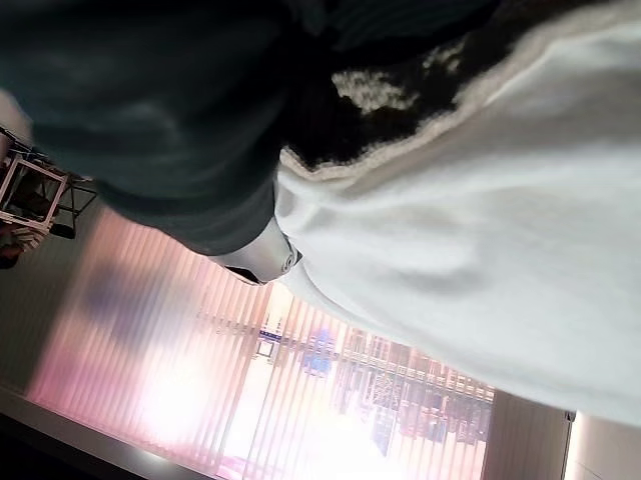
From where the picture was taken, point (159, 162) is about 0.3 feet away.
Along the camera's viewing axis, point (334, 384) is 5.2 feet out.
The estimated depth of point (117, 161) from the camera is 0.3 feet.
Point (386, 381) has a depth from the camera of 5.1 feet.
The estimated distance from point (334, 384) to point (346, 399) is 0.3 feet.
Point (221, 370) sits 5.6 feet from the camera.
